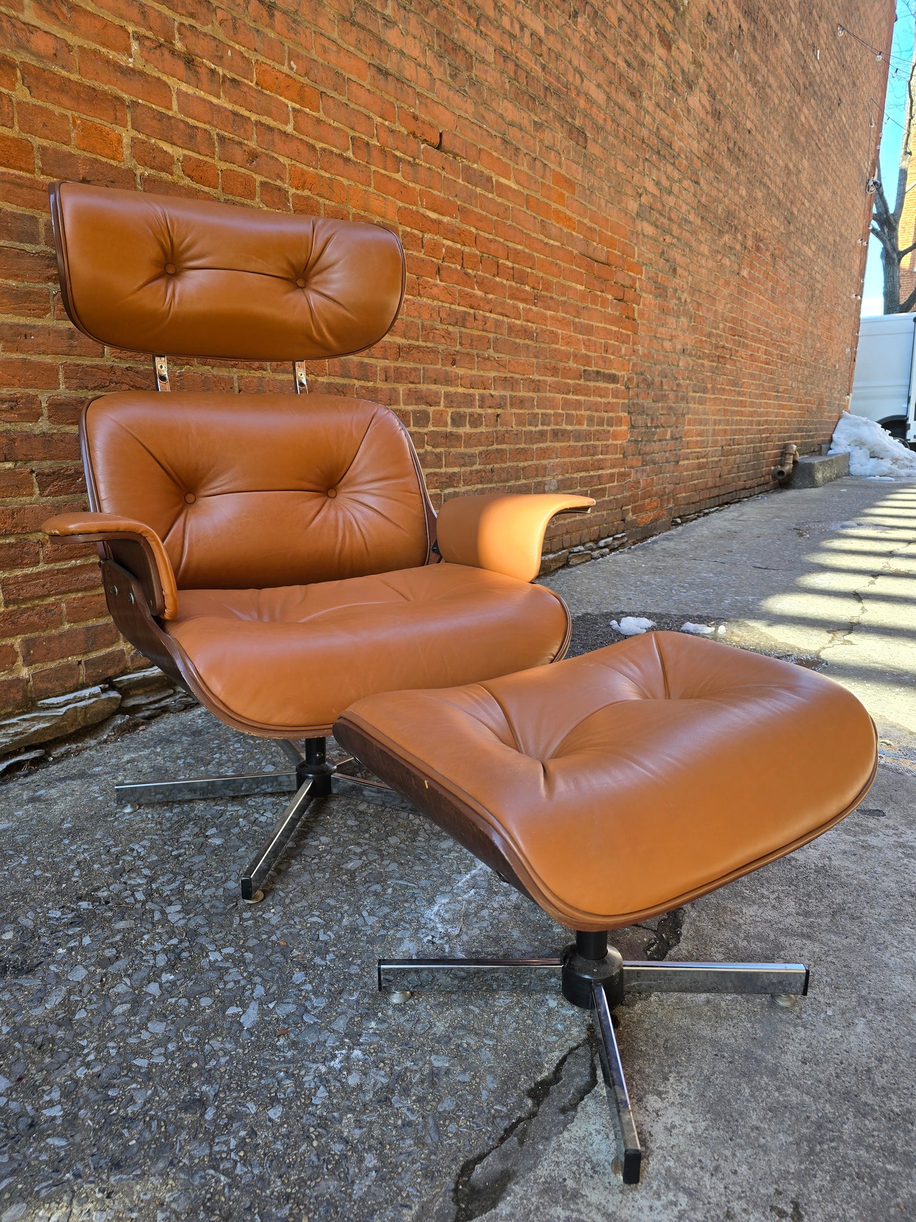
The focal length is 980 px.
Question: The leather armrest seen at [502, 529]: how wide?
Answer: I'd put it at 0.5 feet.

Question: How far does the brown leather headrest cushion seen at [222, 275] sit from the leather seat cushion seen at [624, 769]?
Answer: approx 3.7 feet

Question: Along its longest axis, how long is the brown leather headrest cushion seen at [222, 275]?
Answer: 1.9 feet.

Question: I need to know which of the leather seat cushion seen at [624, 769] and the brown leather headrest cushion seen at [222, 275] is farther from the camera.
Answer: The brown leather headrest cushion is the more distant one.

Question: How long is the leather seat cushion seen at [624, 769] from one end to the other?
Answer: I'd put the leather seat cushion seen at [624, 769] at 1.8 feet.

